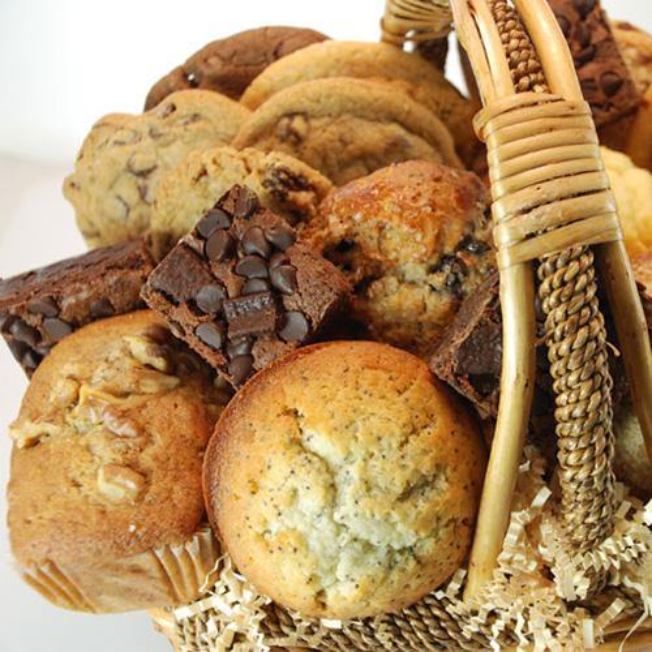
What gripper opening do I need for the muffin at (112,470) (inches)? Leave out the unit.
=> 2.4
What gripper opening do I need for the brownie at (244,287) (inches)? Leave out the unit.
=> 2.4
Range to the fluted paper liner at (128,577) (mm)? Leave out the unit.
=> 434
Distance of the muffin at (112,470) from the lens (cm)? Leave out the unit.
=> 43.3
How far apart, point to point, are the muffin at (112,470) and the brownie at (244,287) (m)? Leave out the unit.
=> 0.073
